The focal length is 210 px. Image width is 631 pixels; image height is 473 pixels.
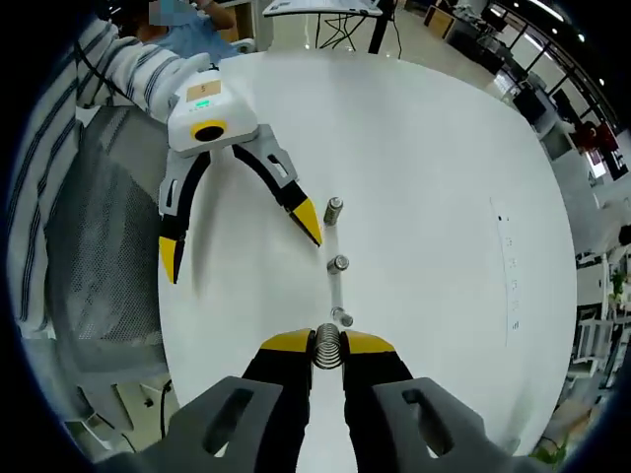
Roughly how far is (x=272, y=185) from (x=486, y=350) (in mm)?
412

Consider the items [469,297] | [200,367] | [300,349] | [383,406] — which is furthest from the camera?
[469,297]

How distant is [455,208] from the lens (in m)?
0.290

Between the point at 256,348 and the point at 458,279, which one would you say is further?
the point at 458,279

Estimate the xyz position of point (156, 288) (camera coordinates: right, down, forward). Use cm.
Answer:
(-26.7, 7.6, 24.9)

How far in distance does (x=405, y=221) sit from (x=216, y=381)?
0.339 m

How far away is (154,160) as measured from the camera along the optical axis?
0.807ft

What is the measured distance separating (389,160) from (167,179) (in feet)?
0.972

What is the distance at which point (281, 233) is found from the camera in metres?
0.255

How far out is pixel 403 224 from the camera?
0.895 feet

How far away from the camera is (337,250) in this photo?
0.840 feet

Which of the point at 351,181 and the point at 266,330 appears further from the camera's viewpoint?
the point at 351,181

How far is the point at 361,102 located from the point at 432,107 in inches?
6.95

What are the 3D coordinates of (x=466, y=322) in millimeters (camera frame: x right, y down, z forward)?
(221, 126, 249)

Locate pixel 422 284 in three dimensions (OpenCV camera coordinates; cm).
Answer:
(13.4, 5.9, 25.6)

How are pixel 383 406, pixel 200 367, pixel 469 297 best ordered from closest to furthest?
pixel 383 406, pixel 200 367, pixel 469 297

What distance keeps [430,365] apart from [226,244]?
0.324m

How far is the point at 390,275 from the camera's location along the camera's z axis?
25.5 centimetres

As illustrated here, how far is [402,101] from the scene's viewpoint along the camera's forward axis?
339 mm

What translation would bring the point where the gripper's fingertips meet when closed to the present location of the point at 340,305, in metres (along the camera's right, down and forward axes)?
(0.017, 0.016, 0.116)

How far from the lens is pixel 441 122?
0.338 meters

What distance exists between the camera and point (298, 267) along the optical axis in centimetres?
24.7

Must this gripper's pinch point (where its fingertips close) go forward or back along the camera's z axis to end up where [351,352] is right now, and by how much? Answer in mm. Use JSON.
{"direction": "back", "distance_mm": 43}

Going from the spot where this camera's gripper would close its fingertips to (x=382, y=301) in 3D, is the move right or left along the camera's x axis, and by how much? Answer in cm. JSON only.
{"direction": "right", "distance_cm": 6.9}

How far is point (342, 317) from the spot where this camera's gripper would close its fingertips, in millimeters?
65

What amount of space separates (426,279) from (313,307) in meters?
0.156

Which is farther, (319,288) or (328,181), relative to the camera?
(328,181)
